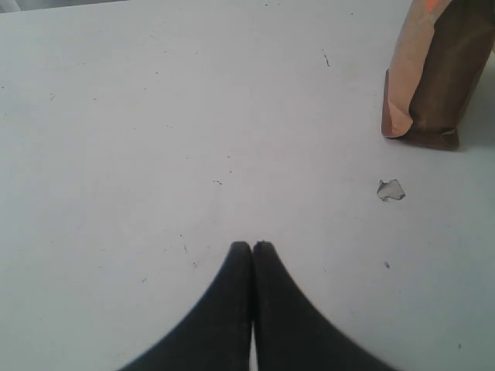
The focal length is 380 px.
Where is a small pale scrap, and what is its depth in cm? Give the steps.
Pixel: (390, 189)
Edges: (377, 190), (402, 189)
Apparent size = √((402 - 377)² + (190 - 189)²) = 25 px
True size ≈ 1.9 cm
Depth = focal length × true size / apparent size = 380 × 1.9 / 25 = 28.9 cm
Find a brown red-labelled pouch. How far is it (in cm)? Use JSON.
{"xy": [444, 45], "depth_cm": 27.0}
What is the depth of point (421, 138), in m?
0.322
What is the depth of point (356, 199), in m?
0.291
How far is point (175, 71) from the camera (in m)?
0.454
